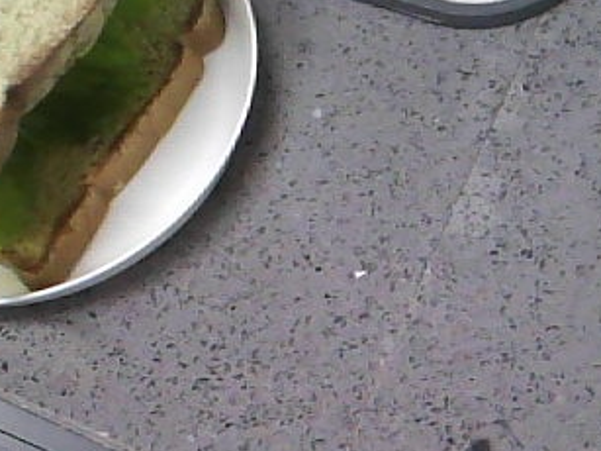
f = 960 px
Depth of point <26, 300> from the viewer?
Options: 0.85 m | 0.52 m | 0.32 m
-> 0.32 m
Which lies at a shorter distance from the camera: point <414, 377> or point <265, 110>?
Options: point <414, 377> | point <265, 110>
-> point <414, 377>
How far is point <480, 430> from point <414, 377>?
Options: 0.04 m | 0.08 m | 0.03 m | 0.05 m
-> 0.03 m
